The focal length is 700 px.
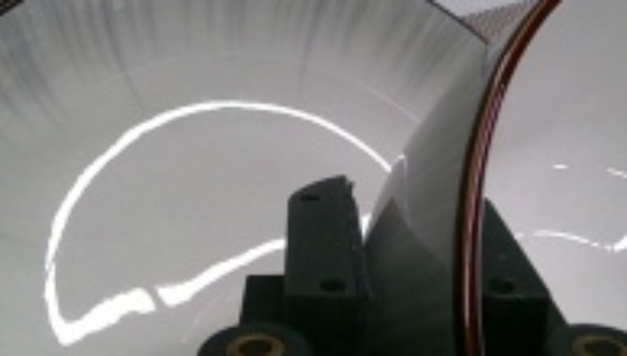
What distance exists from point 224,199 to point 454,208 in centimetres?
10.3

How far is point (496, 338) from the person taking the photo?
0.077 meters

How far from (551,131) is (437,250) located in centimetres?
8.1

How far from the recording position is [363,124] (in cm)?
19.6

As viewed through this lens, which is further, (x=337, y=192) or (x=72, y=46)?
(x=72, y=46)

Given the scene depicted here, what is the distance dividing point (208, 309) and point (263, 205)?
0.099ft

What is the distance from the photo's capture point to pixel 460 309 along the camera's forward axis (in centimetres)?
7.4

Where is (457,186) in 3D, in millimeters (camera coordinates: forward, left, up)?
(82, -17, -1)

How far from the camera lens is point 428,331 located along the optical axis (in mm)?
78

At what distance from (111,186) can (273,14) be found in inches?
2.39

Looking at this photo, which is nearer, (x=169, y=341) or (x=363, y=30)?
(x=169, y=341)

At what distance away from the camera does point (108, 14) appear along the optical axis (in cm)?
16.1

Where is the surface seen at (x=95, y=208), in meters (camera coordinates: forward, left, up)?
(0.162, 0.050, -0.007)

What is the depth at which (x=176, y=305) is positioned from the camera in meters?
0.164

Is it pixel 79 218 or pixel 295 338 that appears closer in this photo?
pixel 295 338

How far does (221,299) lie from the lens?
16.8 centimetres

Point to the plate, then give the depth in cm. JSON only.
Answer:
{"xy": [124, 234], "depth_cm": 16.3}

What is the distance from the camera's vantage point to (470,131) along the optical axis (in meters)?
0.086
